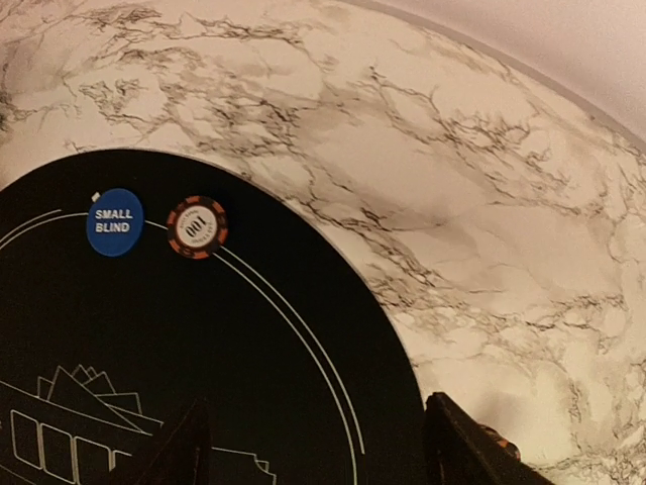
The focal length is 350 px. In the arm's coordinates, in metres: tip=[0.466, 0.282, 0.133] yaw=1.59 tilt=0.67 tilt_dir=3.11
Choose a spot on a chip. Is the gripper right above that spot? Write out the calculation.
Chip: pixel (198, 226)
Going straight down, the gripper lands at: (308, 362)
Gap right in the image ≈ -0.067 m
Gap up in the image ≈ 0.083 m
Image right, in the arm's axes = (cos(yaw), sin(yaw)) = (cos(1.59), sin(1.59)) = (-0.019, 1.000)
Image up, in the arm's axes = (-sin(yaw), cos(yaw)) = (-1.000, -0.019)
Move = gap right · image right + gap up · image up = -0.067 · (-0.019, 1.000) + 0.083 · (-1.000, -0.019) = (-0.082, -0.069) m
New position = tip + move = (0.466, 0.282) + (-0.082, -0.069) = (0.384, 0.213) m
Length of the move = √((-0.082)² + (-0.069)²) = 0.107 m
Lined up (within 0.02 m)? 0.107 ≥ 0.02, so no
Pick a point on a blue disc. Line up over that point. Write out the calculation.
Blue disc: pixel (115, 217)
Going straight down, the gripper lands at: (308, 362)
Gap right in the image ≈ -0.135 m
Gap up in the image ≈ 0.093 m
Image right, in the arm's axes = (cos(yaw), sin(yaw)) = (cos(1.59), sin(1.59)) = (-0.019, 1.000)
Image up, in the arm's axes = (-sin(yaw), cos(yaw)) = (-1.000, -0.019)
Move = gap right · image right + gap up · image up = -0.135 · (-0.019, 1.000) + 0.093 · (-1.000, -0.019) = (-0.090, -0.137) m
New position = tip + move = (0.466, 0.282) + (-0.090, -0.137) = (0.376, 0.145) m
Length of the move = √((-0.090)² + (-0.137)²) = 0.164 m
Lined up to begin with (within 0.02 m)? 0.164 ≥ 0.02, so no
